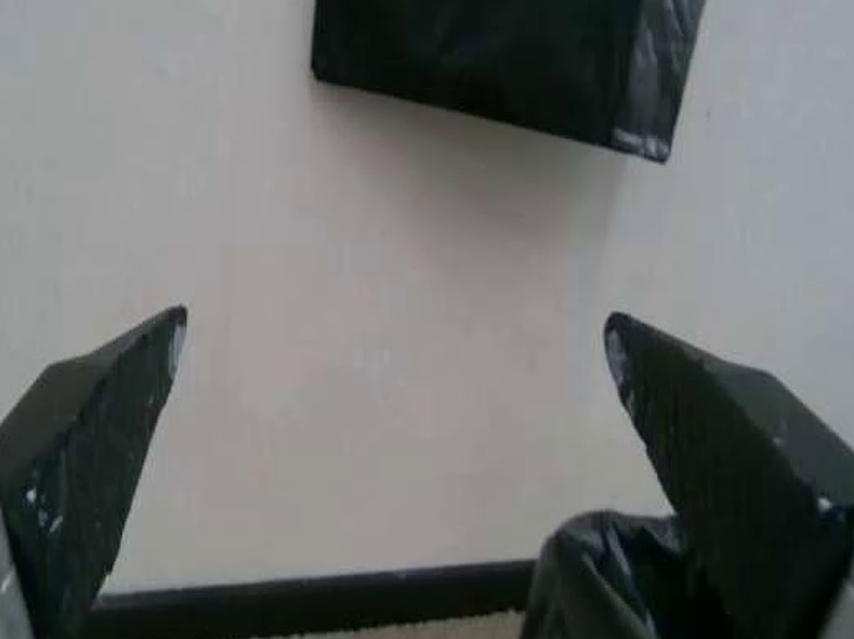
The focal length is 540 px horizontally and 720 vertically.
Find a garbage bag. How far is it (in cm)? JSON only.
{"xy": [557, 30], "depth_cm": 37.0}
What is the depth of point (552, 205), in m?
0.489
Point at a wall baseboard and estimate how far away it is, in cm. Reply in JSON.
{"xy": [218, 613], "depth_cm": 51.8}
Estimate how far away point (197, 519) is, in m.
0.488
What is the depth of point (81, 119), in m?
0.351
